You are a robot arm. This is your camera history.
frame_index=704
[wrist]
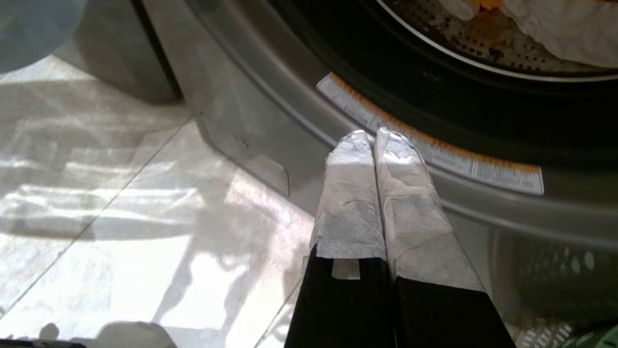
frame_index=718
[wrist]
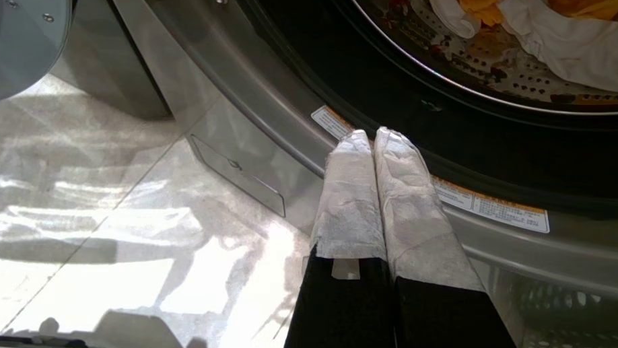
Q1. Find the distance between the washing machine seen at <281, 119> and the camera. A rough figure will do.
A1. ~45 cm

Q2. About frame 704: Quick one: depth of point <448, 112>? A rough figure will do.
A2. ~44 cm

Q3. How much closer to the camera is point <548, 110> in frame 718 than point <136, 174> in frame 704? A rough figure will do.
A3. 40 cm

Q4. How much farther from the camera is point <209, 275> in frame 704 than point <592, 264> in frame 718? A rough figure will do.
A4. 37 cm

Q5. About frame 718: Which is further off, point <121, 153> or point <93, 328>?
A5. Point <121, 153>

